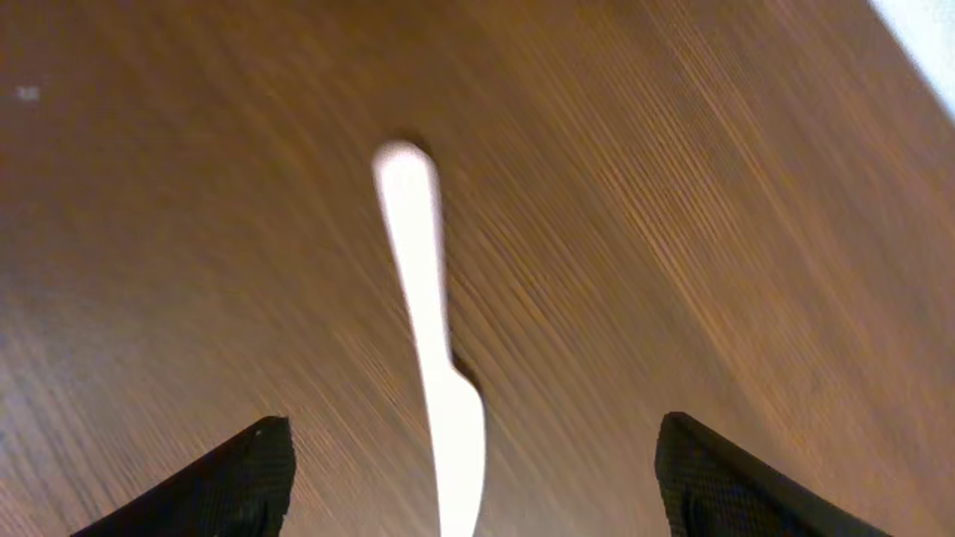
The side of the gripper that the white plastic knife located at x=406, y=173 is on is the left.
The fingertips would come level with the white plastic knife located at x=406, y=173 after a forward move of 5.4 inches.
